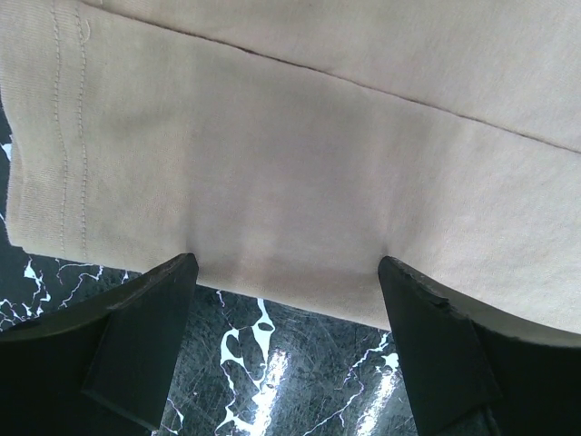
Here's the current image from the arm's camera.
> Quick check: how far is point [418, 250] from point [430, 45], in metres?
0.079
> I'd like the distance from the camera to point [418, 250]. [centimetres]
15.1
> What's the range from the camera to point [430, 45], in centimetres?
12.4
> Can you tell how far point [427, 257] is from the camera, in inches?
6.0
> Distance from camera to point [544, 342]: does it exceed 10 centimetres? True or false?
false
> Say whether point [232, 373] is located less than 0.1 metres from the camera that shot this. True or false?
false
